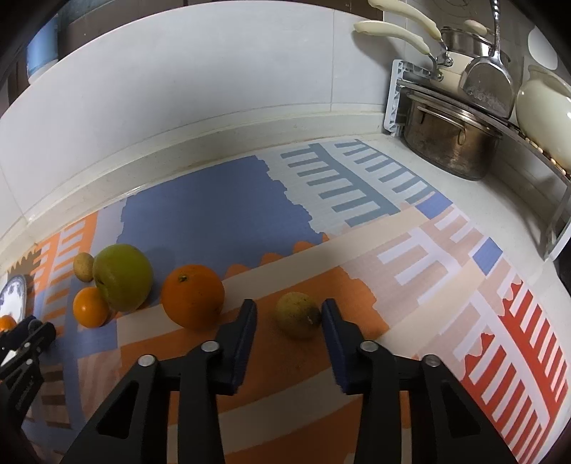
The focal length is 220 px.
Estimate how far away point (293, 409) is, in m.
0.095
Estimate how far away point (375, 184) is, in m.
0.238
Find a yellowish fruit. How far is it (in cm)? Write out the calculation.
Location: (297, 315)
Edge pixels: (292, 338), (302, 292)
Size in the image = √((302 - 292)² + (338 - 292)²) = 47 px
Actual size ≈ 2.7 cm
Distance = focal length × actual size / size in the image = 220 × 2.7 / 47 = 12.6 cm
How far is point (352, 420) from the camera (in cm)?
8.8
